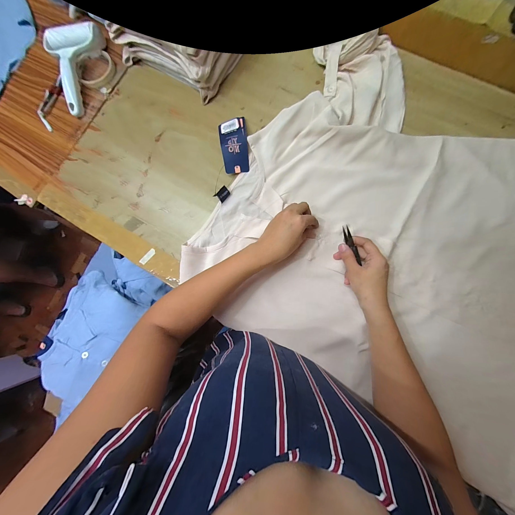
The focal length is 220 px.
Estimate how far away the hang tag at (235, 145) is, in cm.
40.7
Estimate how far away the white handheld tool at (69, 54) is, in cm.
45.4
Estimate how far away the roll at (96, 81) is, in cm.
47.0
